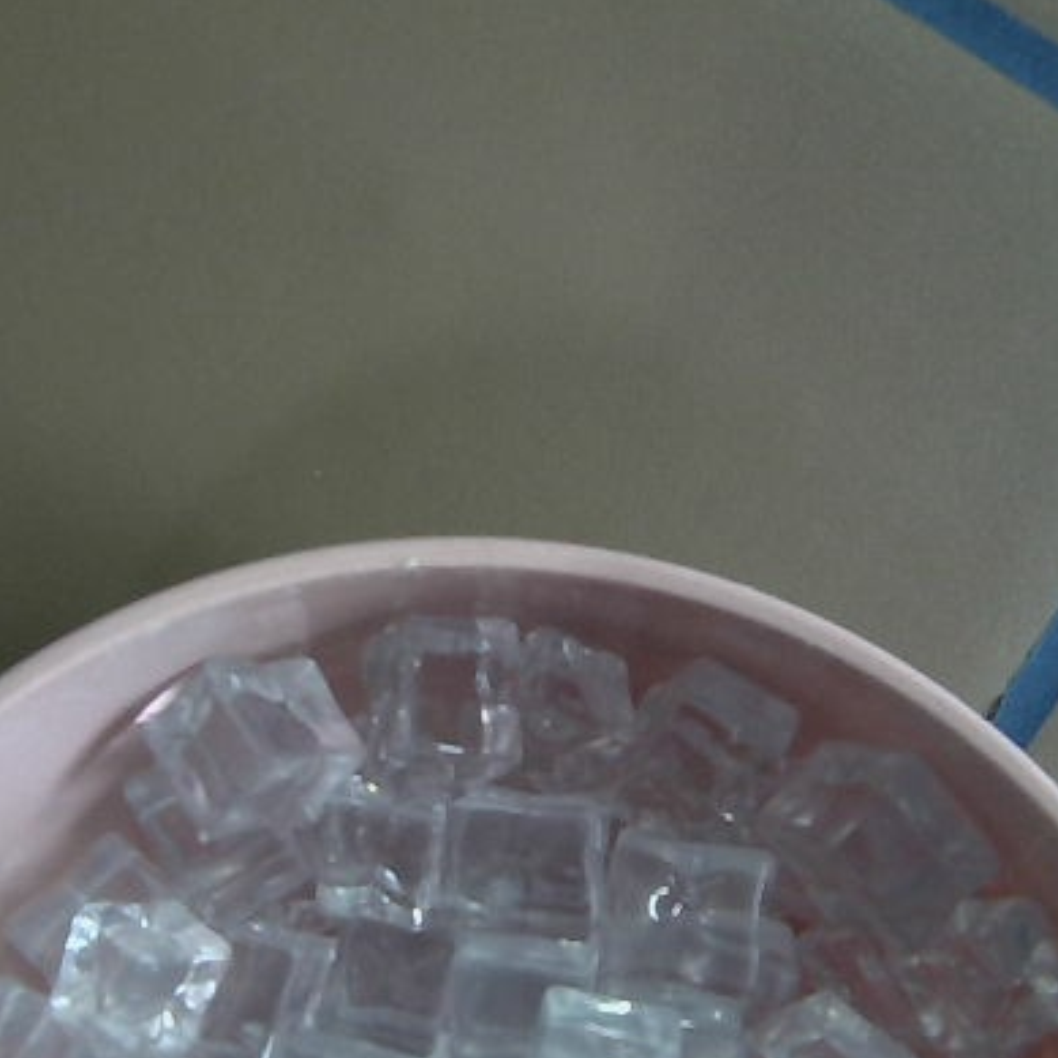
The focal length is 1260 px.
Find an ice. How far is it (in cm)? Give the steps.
Location: (251, 743)
Edge pixels: (178, 792), (331, 693)
Size in pixels = sqrt((331 - 178)**2 + (792 - 693)**2) = 182 px
True size ~ 2.8 cm
Distance from the camera = focal length * true size / size in pixels = 1260 * 2.8 / 182 = 19.4 cm
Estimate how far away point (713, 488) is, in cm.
24.8
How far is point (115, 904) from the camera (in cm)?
19.8
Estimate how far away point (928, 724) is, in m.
0.158
